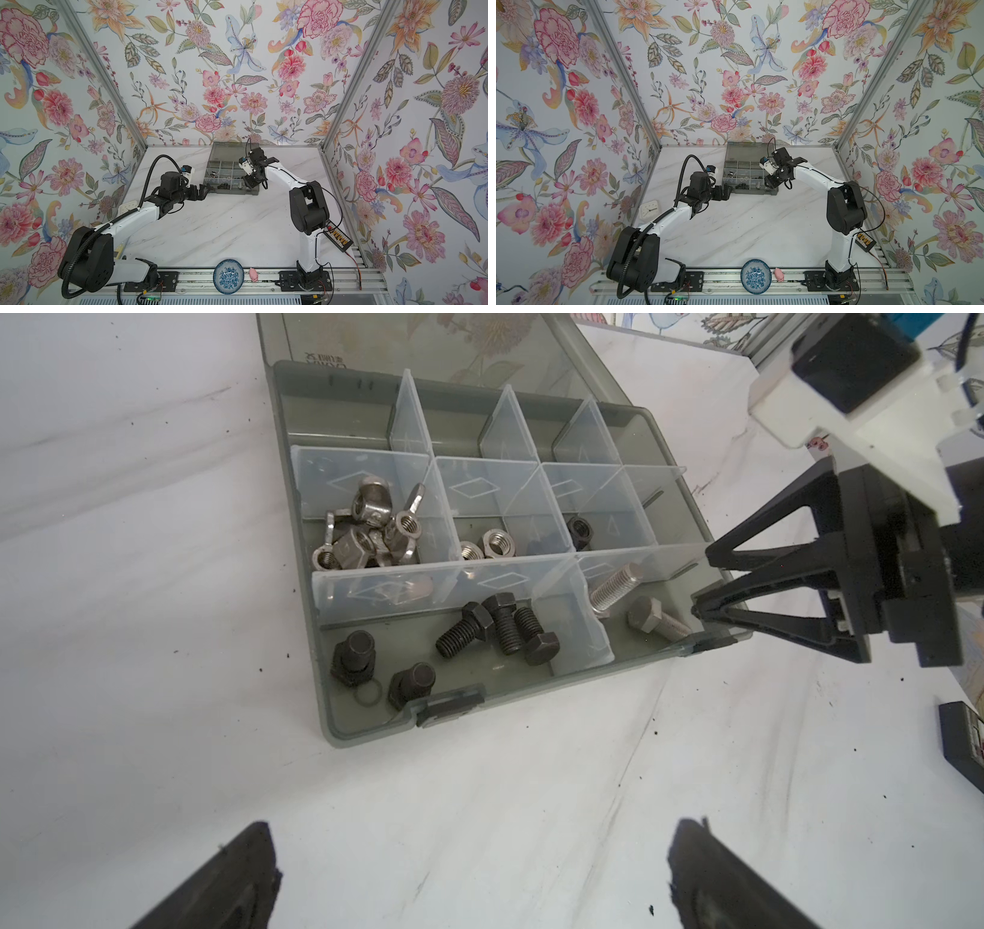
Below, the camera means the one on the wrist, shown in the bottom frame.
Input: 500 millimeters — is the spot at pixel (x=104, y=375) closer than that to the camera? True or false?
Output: true
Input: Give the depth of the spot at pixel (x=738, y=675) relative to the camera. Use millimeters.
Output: 350 millimeters
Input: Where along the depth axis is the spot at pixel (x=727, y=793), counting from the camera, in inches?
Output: 11.7 inches
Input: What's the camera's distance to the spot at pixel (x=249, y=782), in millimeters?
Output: 184 millimeters
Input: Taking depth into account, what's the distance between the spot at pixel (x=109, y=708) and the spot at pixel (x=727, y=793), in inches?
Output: 14.5 inches
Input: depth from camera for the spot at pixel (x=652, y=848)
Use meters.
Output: 0.258 meters
